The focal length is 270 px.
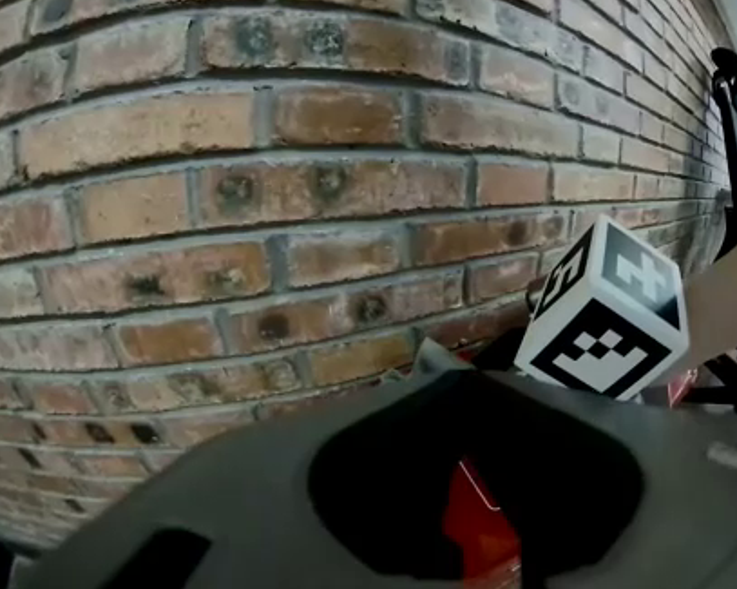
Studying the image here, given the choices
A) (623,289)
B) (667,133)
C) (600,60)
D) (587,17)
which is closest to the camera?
(623,289)

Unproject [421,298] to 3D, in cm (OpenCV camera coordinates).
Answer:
(5.5, 0.5, 29.0)

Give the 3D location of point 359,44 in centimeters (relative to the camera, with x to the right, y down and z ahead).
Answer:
(-2.2, -19.9, 17.2)

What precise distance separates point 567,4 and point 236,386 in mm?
590

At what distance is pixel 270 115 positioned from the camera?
0.188 metres

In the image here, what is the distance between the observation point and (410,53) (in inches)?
7.07

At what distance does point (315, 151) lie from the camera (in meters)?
0.207

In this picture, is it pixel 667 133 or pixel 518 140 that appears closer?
pixel 518 140

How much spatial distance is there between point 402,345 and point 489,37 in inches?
13.58

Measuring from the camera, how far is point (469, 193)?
24.9cm

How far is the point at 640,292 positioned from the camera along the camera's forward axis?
0.085 metres

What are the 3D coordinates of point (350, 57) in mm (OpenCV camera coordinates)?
(-27, -187, 176)

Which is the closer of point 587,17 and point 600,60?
point 587,17

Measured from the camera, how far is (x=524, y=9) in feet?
0.532

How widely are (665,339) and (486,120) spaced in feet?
0.808

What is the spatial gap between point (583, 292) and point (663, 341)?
47mm

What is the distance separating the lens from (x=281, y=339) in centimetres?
27.4

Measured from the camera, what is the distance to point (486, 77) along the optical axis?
19.7cm

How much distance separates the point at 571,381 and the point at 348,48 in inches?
11.09

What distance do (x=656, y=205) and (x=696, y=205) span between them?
0.366m

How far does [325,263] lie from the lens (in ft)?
0.822

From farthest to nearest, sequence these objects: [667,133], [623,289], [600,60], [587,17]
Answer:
[667,133], [600,60], [587,17], [623,289]

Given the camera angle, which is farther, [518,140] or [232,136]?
[518,140]
